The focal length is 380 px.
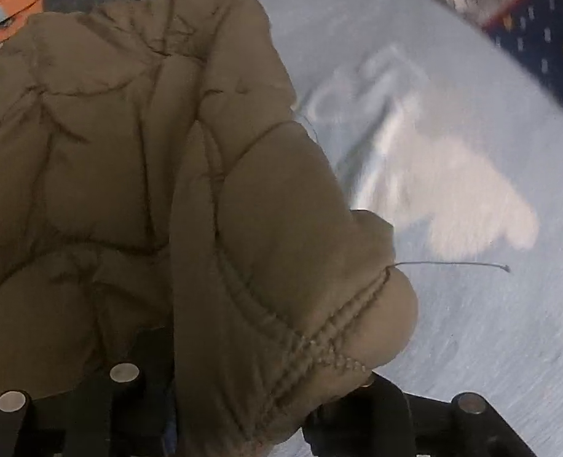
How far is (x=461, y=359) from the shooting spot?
17.3 centimetres

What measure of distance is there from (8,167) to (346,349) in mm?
161

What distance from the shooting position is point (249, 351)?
3.03 inches

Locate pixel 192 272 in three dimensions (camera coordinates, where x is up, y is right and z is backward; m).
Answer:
(-0.011, -0.022, -0.094)

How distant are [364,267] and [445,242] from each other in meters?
0.156

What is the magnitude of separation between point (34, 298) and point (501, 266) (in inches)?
9.54

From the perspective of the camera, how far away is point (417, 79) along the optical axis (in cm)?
30.4

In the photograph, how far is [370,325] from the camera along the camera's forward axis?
0.252ft

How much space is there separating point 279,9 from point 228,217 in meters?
0.431

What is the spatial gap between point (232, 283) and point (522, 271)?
0.190 metres

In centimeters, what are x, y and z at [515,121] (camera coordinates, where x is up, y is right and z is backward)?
(8.5, 20.0, -26.7)

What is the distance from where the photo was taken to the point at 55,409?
0.066m

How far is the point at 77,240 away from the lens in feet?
0.459

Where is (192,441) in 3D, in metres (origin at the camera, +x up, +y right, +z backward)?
(-0.052, -0.020, -0.079)

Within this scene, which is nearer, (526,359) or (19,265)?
(19,265)

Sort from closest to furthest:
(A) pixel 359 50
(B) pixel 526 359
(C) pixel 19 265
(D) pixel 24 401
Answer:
(D) pixel 24 401 < (C) pixel 19 265 < (B) pixel 526 359 < (A) pixel 359 50

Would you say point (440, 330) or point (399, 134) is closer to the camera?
point (440, 330)

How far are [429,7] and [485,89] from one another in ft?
0.602

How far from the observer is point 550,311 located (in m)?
0.177

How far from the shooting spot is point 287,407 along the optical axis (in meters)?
0.073

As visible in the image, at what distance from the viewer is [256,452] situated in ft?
0.266

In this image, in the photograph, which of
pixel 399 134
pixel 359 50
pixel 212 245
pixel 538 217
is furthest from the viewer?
pixel 359 50
